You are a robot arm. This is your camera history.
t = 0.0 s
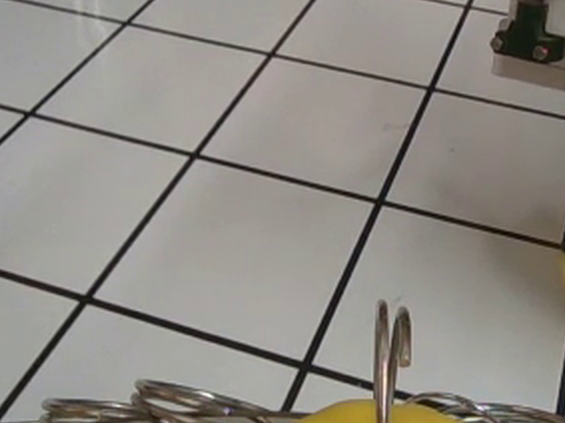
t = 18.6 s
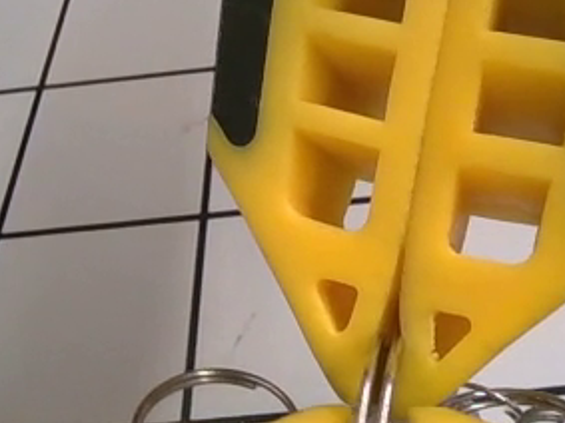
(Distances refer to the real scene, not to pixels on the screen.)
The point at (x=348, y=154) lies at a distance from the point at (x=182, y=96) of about 33.8 cm.
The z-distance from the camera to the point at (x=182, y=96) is 42.7 cm.
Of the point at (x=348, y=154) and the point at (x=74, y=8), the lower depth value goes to the point at (x=348, y=154).
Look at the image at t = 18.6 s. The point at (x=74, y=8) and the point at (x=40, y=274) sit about 19.2 cm from each other.
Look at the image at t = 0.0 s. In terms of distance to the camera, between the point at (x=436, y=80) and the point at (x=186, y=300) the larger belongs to the point at (x=436, y=80).
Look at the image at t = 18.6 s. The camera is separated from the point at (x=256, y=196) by 9.8 cm.
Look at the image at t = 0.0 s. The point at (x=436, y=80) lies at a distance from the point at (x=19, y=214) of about 23.7 cm.
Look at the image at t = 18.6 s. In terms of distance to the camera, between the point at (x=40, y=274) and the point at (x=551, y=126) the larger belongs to the point at (x=40, y=274).
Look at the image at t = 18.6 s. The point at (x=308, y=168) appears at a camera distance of 10.0 cm.
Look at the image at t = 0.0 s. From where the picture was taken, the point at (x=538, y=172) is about 39.4 cm away.
